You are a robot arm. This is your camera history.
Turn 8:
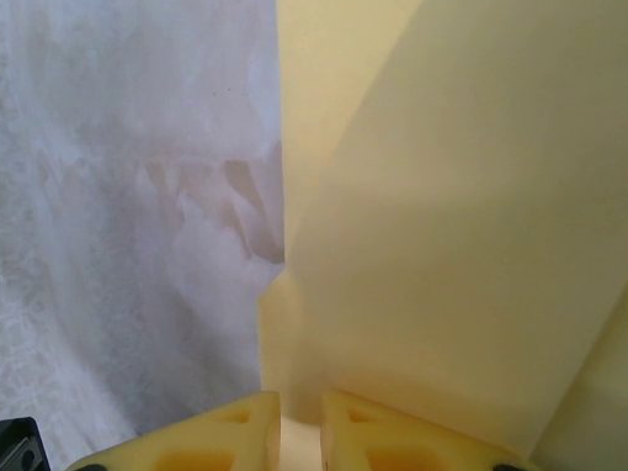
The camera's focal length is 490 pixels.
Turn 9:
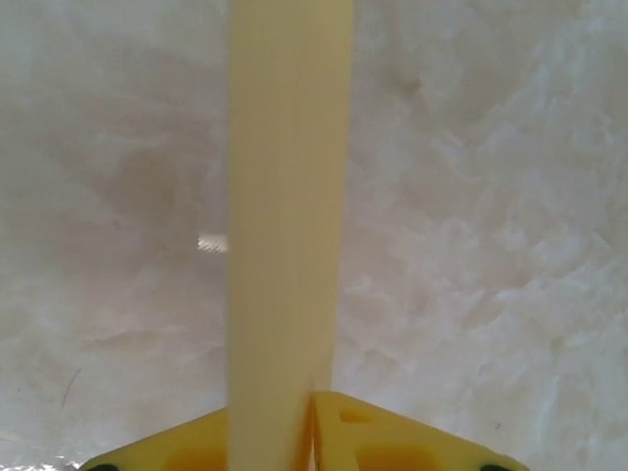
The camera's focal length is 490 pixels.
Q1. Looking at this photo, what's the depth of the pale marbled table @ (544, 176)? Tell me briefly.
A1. It's about 26.4 cm away.

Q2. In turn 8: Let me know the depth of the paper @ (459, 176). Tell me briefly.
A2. Close to 6.6 cm.

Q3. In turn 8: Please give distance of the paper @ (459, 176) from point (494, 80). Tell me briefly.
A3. Around 1.3 cm, point to point.

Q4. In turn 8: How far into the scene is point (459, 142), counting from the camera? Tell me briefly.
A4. About 6.5 cm from the camera.

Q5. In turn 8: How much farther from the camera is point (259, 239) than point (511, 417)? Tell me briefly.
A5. 3.3 cm farther.

